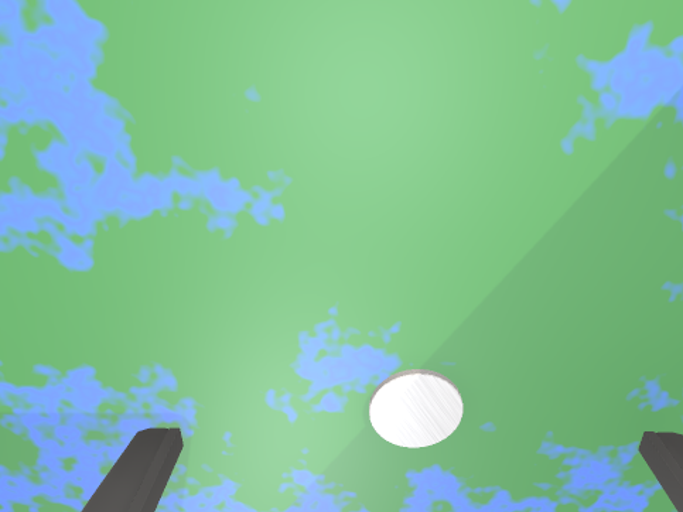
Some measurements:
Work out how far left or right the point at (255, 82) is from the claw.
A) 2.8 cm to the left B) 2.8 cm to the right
A) 2.8 cm to the left
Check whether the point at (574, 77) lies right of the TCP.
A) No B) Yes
B) Yes
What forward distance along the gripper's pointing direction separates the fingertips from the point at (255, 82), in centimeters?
0.6 cm
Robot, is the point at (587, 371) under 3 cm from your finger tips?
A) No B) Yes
A) No
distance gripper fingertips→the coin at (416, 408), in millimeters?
7 mm
